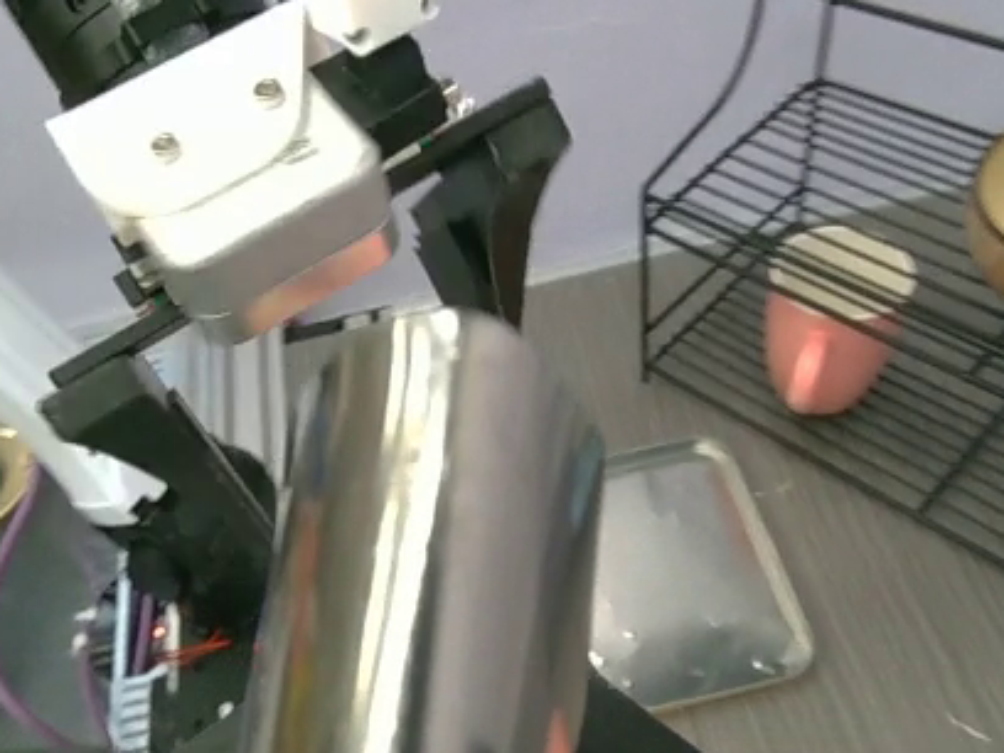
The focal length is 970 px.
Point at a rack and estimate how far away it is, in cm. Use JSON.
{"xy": [855, 156], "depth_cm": 78.2}
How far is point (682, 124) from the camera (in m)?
0.76
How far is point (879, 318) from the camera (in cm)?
56.0
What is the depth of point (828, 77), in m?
0.75
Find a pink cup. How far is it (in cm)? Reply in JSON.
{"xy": [832, 274], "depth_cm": 54.4}
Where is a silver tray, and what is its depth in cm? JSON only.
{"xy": [697, 618], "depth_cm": 59.2}
